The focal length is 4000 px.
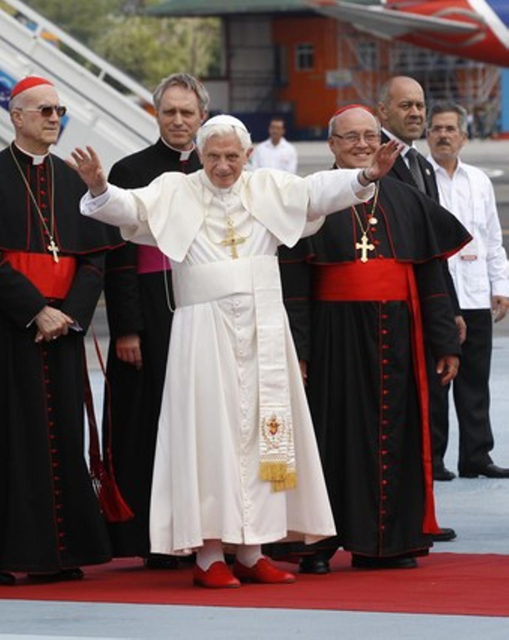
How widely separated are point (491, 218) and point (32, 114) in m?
5.32

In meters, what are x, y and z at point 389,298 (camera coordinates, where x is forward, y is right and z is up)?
(14.27, 0.48, 0.08)

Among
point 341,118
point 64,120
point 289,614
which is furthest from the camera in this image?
point 64,120

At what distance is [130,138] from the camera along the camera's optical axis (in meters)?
35.0

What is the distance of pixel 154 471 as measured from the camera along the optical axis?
1352 centimetres

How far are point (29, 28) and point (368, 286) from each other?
93.5 feet

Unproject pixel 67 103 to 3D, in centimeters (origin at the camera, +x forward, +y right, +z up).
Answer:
(3437, -161, 186)

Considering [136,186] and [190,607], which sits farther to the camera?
[136,186]

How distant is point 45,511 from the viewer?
13.9 metres

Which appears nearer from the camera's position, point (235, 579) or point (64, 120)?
point (235, 579)

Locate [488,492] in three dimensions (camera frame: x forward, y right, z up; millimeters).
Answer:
(17812, 1041, -767)

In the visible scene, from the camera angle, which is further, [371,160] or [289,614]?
[371,160]

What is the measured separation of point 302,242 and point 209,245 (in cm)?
70

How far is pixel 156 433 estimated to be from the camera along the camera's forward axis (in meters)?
14.6

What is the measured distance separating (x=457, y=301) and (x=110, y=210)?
534 cm

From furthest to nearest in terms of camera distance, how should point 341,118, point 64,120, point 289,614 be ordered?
1. point 64,120
2. point 341,118
3. point 289,614

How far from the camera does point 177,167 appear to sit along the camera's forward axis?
14.9 metres

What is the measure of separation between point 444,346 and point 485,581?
5.11 feet

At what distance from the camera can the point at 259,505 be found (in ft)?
43.4

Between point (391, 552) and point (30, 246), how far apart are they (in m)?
1.66

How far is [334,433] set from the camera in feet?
46.4

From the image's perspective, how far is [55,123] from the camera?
548 inches

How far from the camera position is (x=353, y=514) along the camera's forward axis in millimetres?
13977
